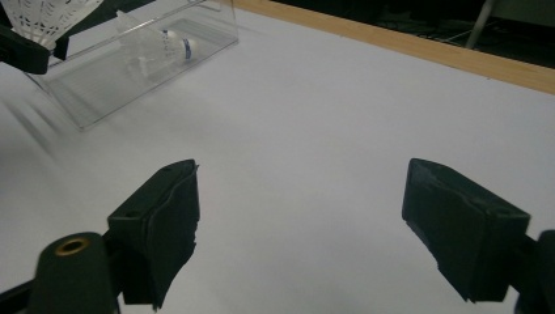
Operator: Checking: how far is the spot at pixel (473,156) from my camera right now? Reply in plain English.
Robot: That's 26.1cm.
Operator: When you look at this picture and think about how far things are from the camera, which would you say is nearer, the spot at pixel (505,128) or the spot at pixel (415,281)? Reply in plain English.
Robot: That would be the spot at pixel (415,281).
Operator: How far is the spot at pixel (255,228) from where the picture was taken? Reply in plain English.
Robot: The spot at pixel (255,228) sits about 22.6cm away.
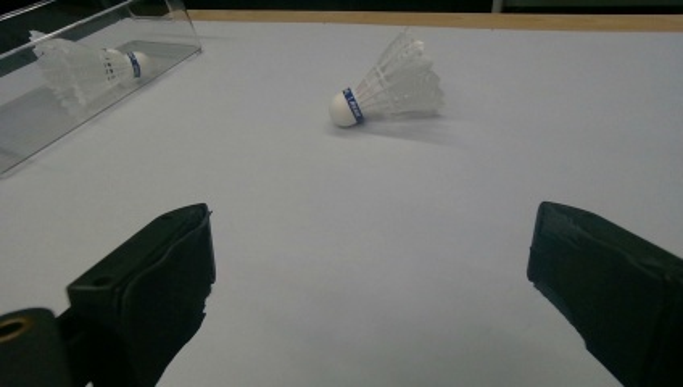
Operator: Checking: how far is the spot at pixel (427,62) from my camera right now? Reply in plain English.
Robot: That's 22.7cm.
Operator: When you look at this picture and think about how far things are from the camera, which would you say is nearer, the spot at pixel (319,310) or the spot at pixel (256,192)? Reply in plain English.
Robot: That would be the spot at pixel (319,310).
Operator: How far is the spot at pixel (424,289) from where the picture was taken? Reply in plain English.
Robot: The spot at pixel (424,289) sits about 16.8cm away.
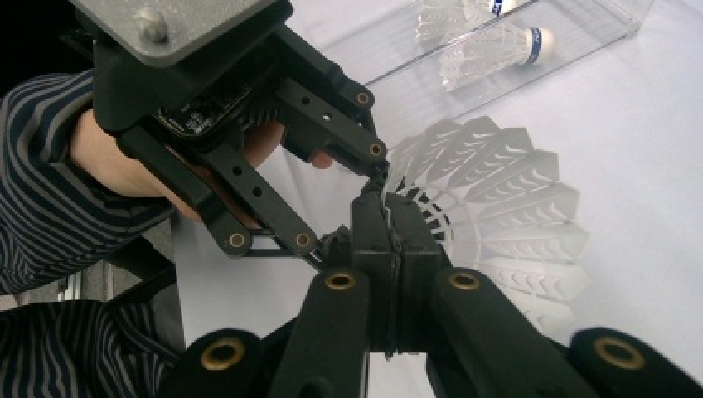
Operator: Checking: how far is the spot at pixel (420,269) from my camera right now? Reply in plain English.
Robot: That's 7.6cm.
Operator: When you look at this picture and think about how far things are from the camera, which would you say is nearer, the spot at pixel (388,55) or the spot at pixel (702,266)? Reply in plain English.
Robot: That would be the spot at pixel (702,266).
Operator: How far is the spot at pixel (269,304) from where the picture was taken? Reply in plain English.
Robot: The spot at pixel (269,304) sits about 25.3cm away.
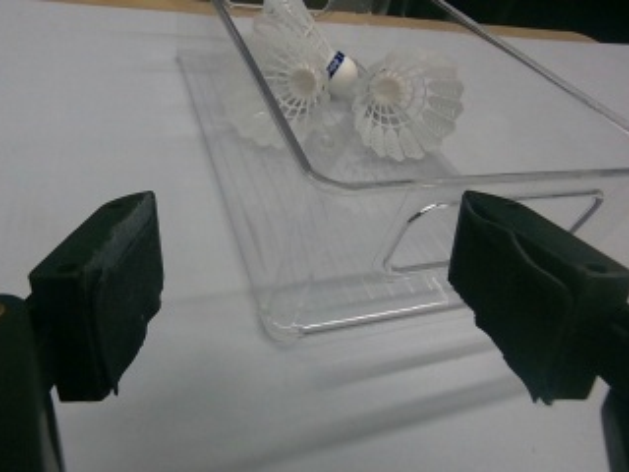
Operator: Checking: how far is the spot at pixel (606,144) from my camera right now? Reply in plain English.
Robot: That's 19.5cm.
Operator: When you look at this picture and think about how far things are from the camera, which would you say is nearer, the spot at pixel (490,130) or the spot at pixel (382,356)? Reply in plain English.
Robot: That would be the spot at pixel (382,356).
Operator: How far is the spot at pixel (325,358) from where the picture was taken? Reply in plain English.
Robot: The spot at pixel (325,358) sits about 16.5cm away.
